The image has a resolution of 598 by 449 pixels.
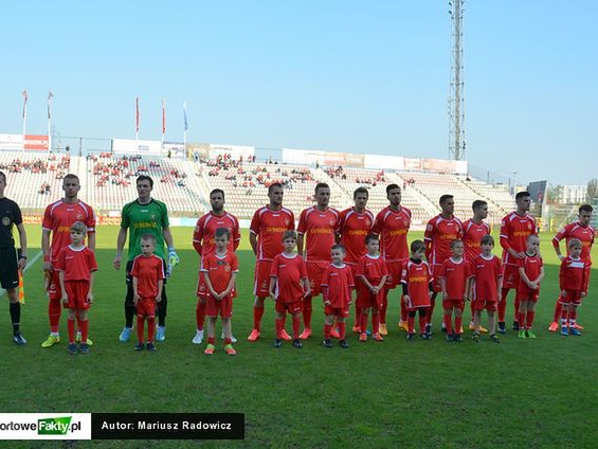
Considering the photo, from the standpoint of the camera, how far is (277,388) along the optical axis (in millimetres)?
5148

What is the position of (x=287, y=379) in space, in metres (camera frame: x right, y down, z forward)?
(-0.11, 1.47, 5.42)

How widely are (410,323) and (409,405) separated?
2.76 meters

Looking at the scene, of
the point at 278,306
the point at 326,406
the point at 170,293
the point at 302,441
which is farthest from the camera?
the point at 170,293

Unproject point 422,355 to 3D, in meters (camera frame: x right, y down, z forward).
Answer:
(1.42, 1.50, 6.54)

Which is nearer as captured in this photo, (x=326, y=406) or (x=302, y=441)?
(x=302, y=441)

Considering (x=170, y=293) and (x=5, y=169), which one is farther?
(x=5, y=169)

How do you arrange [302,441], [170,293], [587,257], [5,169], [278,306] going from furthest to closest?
[5,169] > [170,293] > [587,257] > [278,306] > [302,441]

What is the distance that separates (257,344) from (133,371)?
173 centimetres

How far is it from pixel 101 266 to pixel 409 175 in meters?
51.5

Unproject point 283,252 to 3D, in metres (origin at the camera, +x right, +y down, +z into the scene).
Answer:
(-0.20, 0.35, 7.11)

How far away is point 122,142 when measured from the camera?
58.1 metres

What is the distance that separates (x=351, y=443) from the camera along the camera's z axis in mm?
3979

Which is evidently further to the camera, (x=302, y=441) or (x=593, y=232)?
(x=593, y=232)

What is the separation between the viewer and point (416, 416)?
449 cm

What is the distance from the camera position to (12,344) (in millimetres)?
6660

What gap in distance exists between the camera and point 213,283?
6602mm

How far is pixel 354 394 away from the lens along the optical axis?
502 centimetres

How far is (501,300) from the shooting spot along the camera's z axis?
802 cm

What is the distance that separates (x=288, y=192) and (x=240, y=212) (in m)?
7.77

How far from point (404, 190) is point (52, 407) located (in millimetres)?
54617

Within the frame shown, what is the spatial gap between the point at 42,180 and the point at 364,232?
46590 millimetres

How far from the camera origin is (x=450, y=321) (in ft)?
24.4
